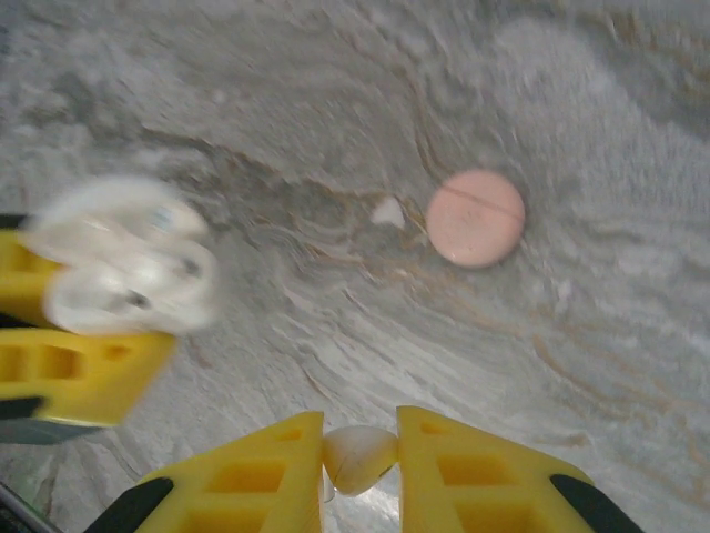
Distance of the wireless bluetooth earbuds seen at (x=139, y=283) from the lens?
11.8 centimetres

What's the range from the camera to the round pink puck seen at (x=475, y=219)?
21.5 centimetres

Which one's further back, the point at (x=472, y=481) or the point at (x=551, y=439)?
the point at (x=551, y=439)

Is it the point at (x=143, y=28) or the point at (x=551, y=73) that's closer to the camera?
the point at (x=551, y=73)

I want the one farther from the camera, the point at (x=44, y=413) or the point at (x=509, y=436).
the point at (x=509, y=436)

Need depth of the point at (x=192, y=258) from the camera.
12.3 centimetres

